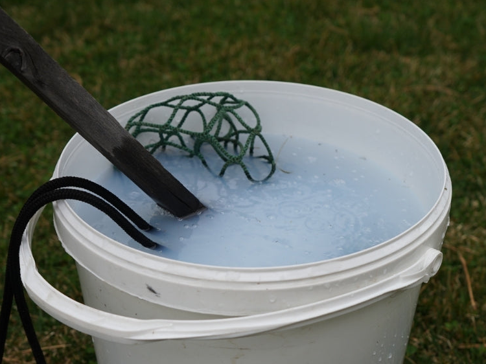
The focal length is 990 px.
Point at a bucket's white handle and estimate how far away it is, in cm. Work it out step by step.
Pixel: (204, 327)
Endpoints: (42, 307), (437, 269)
Size in the image = √((437 − 42)² + (307 − 269)²) = 397 px
True size ≈ 27.7 cm
Depth = focal length × true size ÷ size in the image = 990 × 27.7 ÷ 397 = 69.1 cm
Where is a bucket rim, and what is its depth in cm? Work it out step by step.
Pixel: (269, 271)
Endpoints: (56, 209), (451, 190)
Size in the image = √((451 − 56)² + (209 − 190)²) = 395 px
True size ≈ 28.1 cm
Depth = focal length × true size ÷ size in the image = 990 × 28.1 ÷ 395 = 70.4 cm
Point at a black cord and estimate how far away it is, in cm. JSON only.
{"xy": [15, 291], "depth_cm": 79.0}
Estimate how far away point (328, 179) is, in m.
0.881
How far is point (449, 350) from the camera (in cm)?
108.8
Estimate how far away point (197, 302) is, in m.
0.687
